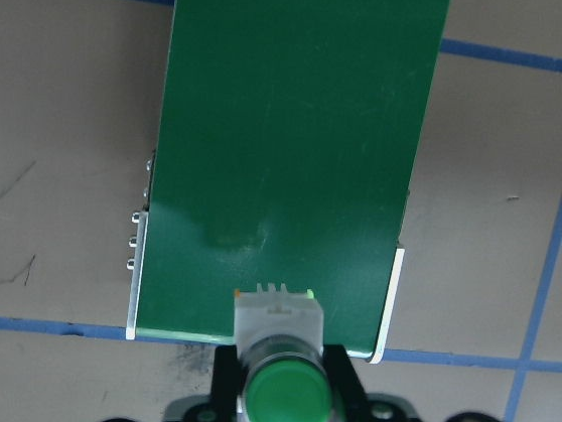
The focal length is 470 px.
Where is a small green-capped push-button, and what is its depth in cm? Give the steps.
Location: (287, 396)
Edges: (245, 401), (330, 401)
Apparent size = 330 - 245 = 85 px
Physical size ~ 2.5 cm
Depth = focal length * physical size / apparent size = 470 * 2.5 / 85 = 13.8 cm
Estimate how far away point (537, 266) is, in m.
0.38
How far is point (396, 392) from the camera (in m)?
0.39
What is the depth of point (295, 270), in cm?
28.0
